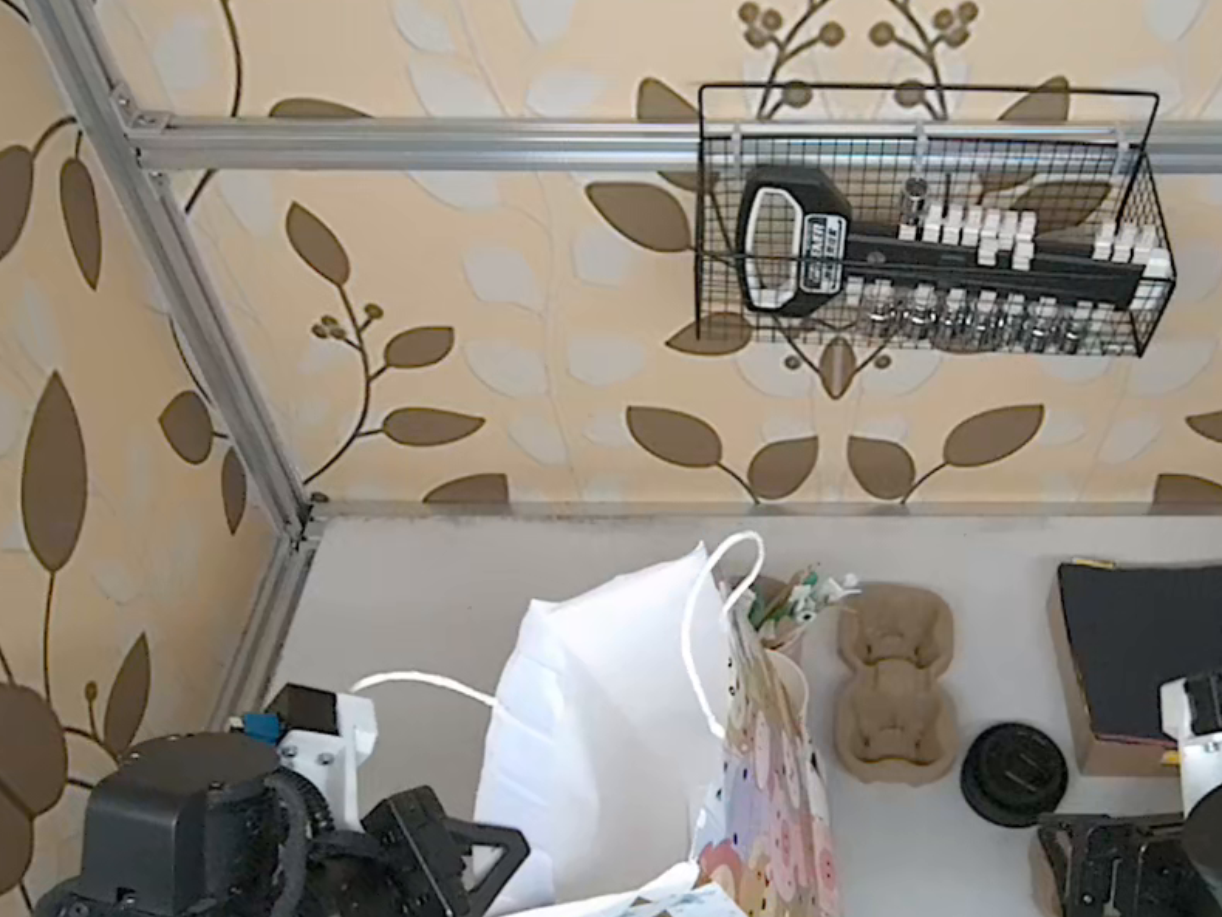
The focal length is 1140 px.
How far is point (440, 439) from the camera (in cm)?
120.4
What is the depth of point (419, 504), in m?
1.268
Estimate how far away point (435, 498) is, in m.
1.258
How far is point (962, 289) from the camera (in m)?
0.880
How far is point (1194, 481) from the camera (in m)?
1.231
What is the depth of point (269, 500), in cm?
122.5
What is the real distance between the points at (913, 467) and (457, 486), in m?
0.498
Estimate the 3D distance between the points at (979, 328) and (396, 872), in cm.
61.6
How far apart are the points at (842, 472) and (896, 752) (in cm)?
35.5
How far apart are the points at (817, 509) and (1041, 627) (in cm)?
29.3
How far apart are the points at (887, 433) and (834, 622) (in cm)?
23.3
